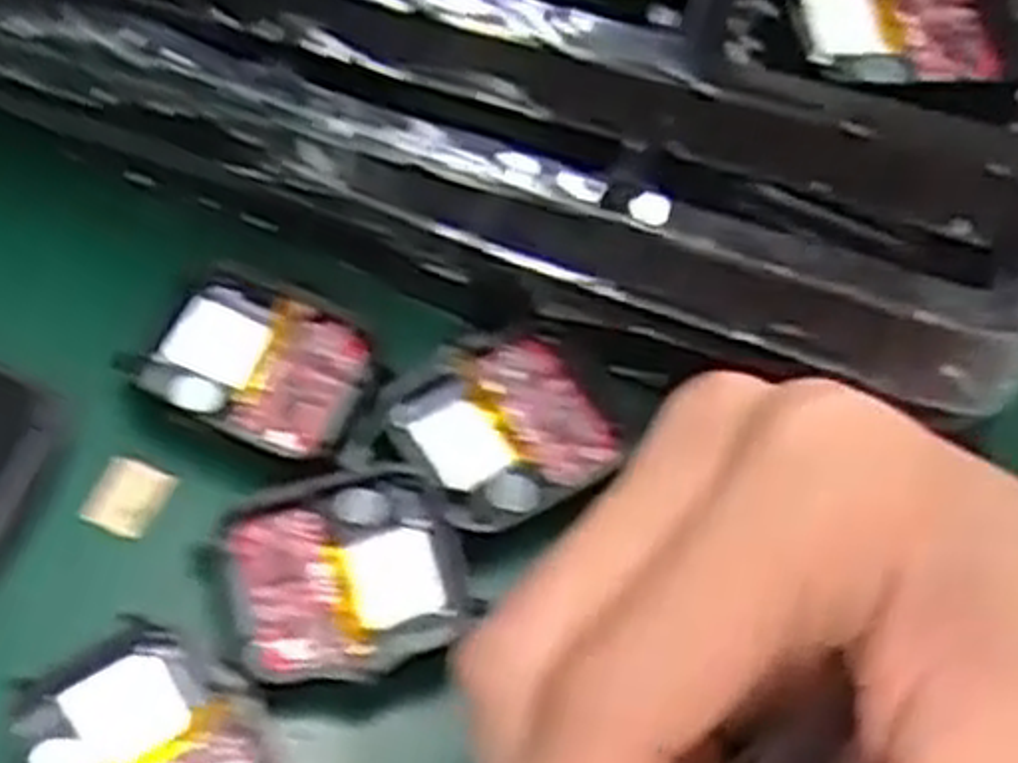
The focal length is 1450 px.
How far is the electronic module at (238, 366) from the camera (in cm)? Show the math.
Edge pixels: (165, 323), (357, 418)
Physical span: about 4.2 cm
Span in the image = sqrt((357 - 165)^2 + (418 - 323)^2) = 214 px
Depth = focal length * physical span / span in the image = 1450 * 4.2 / 214 = 28.5 cm
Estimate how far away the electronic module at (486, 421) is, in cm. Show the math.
Edge pixels: (379, 454), (579, 354)
Physical span: about 4.3 cm
Span in the image = sqrt((579 - 379)^2 + (454 - 354)^2) = 224 px
Depth = focal length * physical span / span in the image = 1450 * 4.3 / 224 = 27.8 cm
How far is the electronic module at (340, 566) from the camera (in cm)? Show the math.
Edge pixels: (219, 612), (460, 545)
Physical span: about 4.5 cm
Span in the image = sqrt((460 - 219)^2 + (612 - 545)^2) = 250 px
Depth = focal length * physical span / span in the image = 1450 * 4.5 / 250 = 26.1 cm
